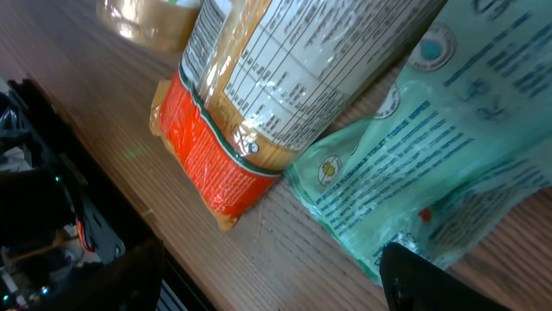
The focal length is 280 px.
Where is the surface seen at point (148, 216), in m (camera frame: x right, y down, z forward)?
(-0.122, 0.058, 0.266)

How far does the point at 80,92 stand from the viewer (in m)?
0.272

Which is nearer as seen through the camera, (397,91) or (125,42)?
(397,91)

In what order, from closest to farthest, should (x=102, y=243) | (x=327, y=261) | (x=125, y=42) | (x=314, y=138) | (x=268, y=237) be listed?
(x=314, y=138) → (x=327, y=261) → (x=268, y=237) → (x=125, y=42) → (x=102, y=243)

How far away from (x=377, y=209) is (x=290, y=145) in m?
0.043

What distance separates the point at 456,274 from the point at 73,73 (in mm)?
338

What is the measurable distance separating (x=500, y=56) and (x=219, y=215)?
0.136 metres

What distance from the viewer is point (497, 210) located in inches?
3.51

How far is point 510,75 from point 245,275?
0.195 meters

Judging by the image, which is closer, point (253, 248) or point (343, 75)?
point (343, 75)

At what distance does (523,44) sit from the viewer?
6.7 cm

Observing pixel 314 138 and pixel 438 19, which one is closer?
pixel 438 19

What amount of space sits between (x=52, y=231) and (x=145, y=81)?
0.584ft

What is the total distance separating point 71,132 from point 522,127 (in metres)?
0.371

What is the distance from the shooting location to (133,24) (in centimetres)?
13.1

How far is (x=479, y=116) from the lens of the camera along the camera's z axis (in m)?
0.075

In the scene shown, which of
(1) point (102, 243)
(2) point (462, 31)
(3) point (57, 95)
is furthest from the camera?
(3) point (57, 95)

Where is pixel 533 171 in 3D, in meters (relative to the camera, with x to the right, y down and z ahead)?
(0.070, 0.004, 0.076)

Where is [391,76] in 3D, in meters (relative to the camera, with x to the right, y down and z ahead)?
(0.047, -0.032, 0.114)

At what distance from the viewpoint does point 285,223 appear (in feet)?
0.564

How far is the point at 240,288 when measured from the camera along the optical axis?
0.713 ft

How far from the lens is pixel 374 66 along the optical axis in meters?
0.097

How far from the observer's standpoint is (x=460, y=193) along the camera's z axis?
0.086 m
